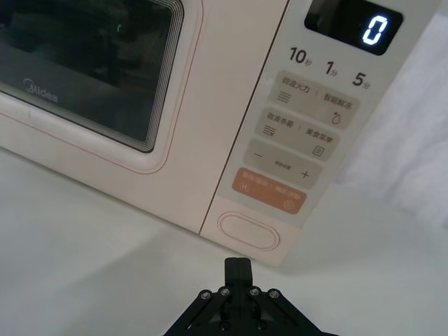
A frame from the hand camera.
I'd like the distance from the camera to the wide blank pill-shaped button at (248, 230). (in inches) about 9.8 inches
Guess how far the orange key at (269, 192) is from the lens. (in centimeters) about 22.7 centimeters
